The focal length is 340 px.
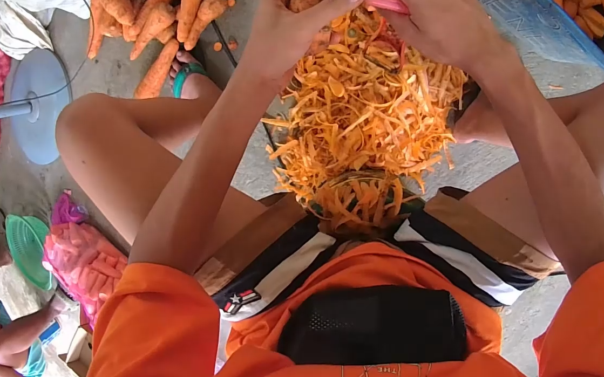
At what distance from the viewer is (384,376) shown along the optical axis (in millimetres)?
239

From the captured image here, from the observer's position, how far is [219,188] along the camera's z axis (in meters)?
0.331

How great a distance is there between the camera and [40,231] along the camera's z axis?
989mm

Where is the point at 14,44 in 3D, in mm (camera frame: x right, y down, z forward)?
(-1009, -455, 746)

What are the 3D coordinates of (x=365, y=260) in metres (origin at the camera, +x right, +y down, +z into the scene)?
(0.074, 0.087, 0.385)

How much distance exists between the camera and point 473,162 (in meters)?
0.751

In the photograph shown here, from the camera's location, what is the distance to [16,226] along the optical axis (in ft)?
3.305

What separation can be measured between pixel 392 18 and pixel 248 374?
14.18 inches

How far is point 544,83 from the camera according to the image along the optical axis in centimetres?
67.5

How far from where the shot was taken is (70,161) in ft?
1.071

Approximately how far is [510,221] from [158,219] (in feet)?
1.280

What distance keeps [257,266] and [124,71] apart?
0.755 metres

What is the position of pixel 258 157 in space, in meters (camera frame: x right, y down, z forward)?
(-0.109, -0.077, 0.828)

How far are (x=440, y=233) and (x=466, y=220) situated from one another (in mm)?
40

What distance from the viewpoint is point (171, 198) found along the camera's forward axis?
1.014 ft

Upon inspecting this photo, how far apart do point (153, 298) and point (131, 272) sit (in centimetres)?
3.6

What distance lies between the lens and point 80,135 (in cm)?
31.3

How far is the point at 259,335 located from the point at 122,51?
2.799 ft
